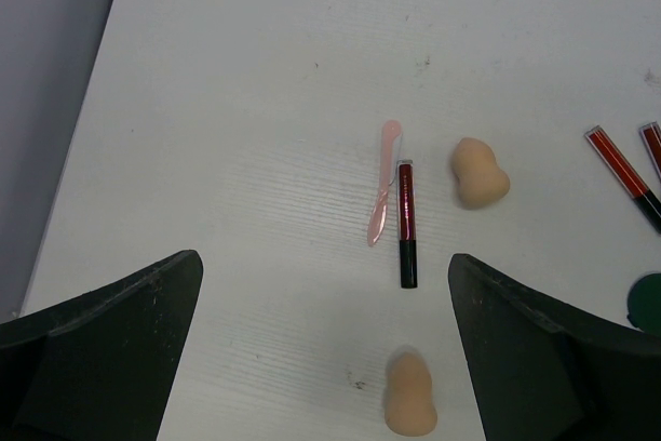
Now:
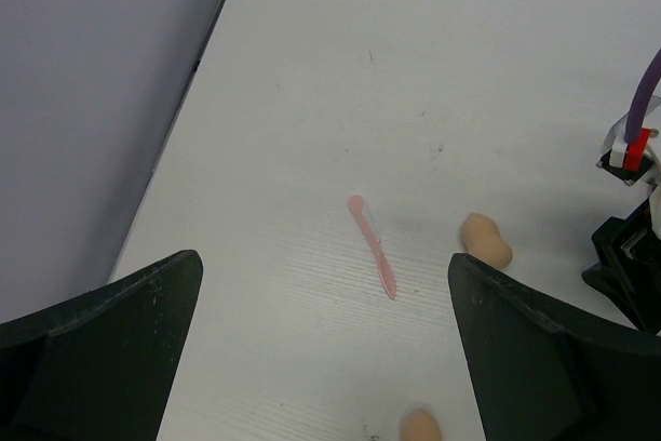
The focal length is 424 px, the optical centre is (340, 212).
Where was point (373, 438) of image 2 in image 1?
[358, 384]
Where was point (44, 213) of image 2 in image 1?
out of view
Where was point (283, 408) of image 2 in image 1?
[260, 359]
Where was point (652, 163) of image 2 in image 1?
moved
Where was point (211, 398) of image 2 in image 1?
hidden
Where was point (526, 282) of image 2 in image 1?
[522, 213]
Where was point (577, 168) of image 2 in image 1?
[582, 81]
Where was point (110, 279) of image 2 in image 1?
[48, 228]
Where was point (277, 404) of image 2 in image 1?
[252, 356]
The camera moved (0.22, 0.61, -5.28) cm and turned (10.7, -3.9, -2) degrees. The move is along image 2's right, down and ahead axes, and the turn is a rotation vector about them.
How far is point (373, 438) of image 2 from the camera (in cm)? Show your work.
Match in image 1: (358, 384)
Lens distortion: small
With the camera's turn undone = (358, 384) rotated by (-10.7, 3.9, 2) degrees = (382, 487)
Shift in y = 487 - 438 = 49 px
Pixels from centre = 487 - 212 = 275 px
Depth = (focal length × move down - pixels from centre × move ahead) / shift = (424 × 0.61 - 275 × (-5.28)) / 49 = (258.64 - (-1452)) / 49 = 1710.64 / 49 = 34.9 cm
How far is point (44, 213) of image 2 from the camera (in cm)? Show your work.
Match in image 1: out of view, so can't triangulate
Estimated depth ≈ 38.5 cm
